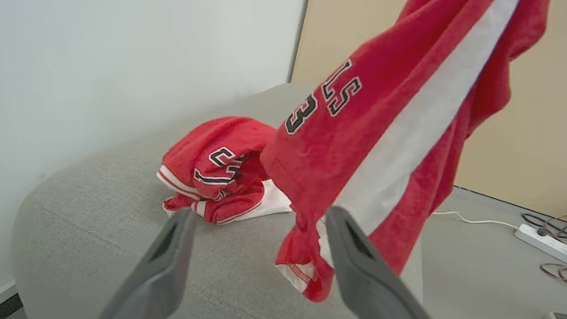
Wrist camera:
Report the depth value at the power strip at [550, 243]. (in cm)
118.5
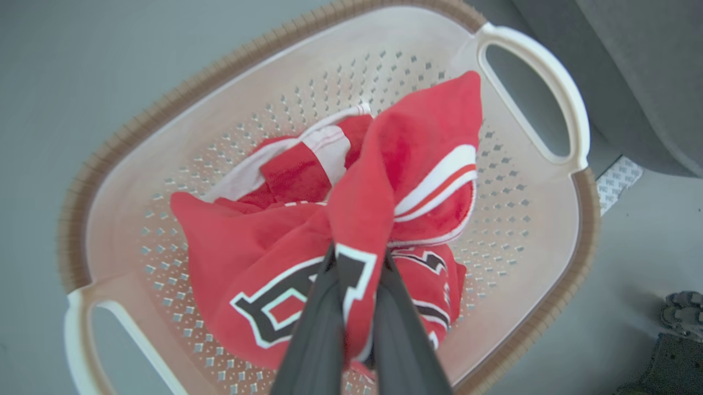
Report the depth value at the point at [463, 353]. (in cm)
16.7
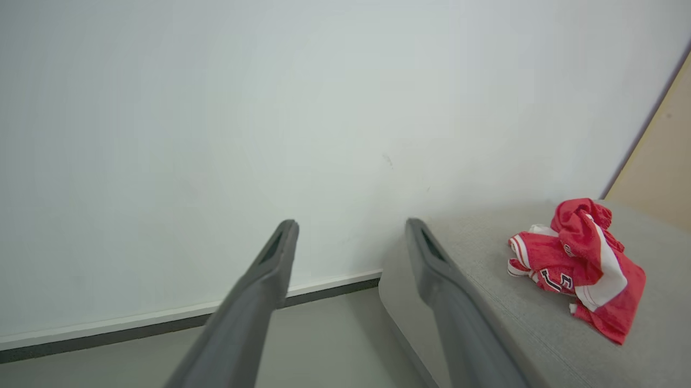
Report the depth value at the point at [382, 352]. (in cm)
66.2
